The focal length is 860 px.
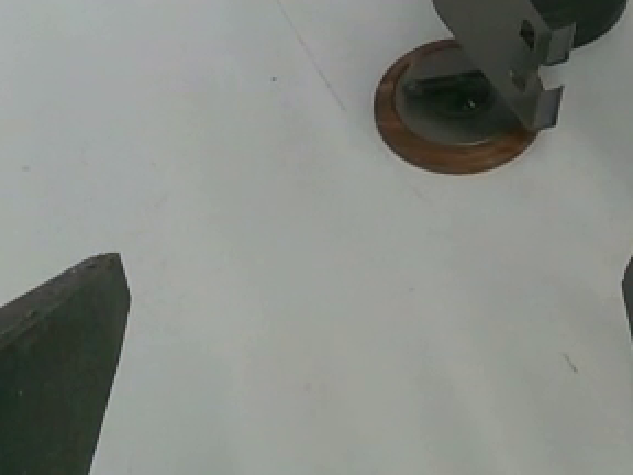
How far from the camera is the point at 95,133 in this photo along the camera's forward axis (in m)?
0.495

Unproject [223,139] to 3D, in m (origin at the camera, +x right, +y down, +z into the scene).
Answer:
(-0.051, -0.055, 0.478)

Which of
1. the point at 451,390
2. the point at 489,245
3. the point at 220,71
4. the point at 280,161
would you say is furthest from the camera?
the point at 220,71

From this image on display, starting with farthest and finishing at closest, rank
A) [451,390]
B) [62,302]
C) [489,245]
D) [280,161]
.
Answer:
[280,161] > [489,245] > [451,390] > [62,302]

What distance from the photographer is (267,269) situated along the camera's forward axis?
1.410 feet

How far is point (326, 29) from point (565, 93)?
0.149m

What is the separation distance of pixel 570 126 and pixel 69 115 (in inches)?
11.21

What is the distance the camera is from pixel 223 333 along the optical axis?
1.361 feet

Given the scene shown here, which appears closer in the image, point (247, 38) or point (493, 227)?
point (493, 227)

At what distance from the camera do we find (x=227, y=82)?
0.502 metres

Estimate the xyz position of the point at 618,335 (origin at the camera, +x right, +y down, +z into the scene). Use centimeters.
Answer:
(13.6, 4.4, 38.2)

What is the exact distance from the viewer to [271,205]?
0.450m

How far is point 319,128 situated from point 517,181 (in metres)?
0.113

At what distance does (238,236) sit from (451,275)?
0.110 metres

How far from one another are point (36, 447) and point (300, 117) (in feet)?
1.234

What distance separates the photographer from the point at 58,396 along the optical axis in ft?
0.401

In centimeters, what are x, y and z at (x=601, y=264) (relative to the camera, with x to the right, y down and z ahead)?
(13.5, 1.3, 40.1)

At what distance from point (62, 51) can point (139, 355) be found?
0.221 metres

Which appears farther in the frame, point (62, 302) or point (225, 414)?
point (225, 414)

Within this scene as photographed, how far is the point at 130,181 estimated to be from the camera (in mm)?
472

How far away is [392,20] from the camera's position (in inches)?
20.05

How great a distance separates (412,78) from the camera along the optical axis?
45.4cm

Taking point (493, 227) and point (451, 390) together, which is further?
point (493, 227)
